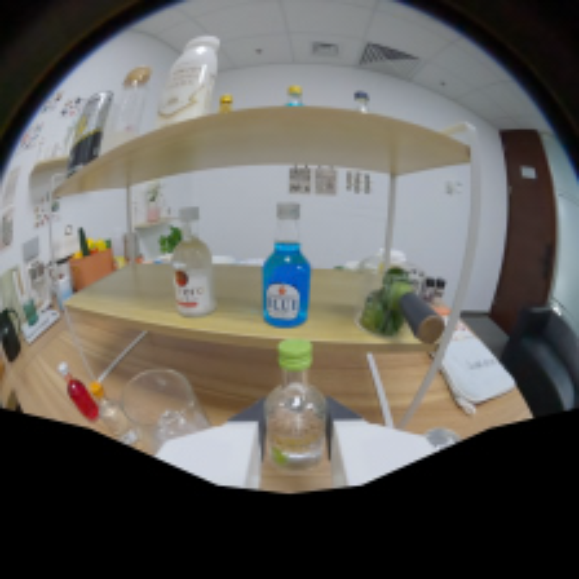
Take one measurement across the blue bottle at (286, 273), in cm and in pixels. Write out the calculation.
Physical size ≈ 9.9 cm
Edges: (286, 202), (286, 326)
Size in the image = 326 - 202 = 124 px
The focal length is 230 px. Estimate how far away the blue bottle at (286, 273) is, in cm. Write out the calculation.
Distance = focal length · physical size / size in the image = 230 · 9.9 / 124 = 18.4 cm
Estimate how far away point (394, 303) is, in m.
0.160
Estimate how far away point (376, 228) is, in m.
1.860
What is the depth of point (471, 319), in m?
1.996
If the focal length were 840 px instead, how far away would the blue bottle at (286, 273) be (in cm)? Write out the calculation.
Distance = focal length · physical size / size in the image = 840 · 9.9 / 124 = 67.1 cm
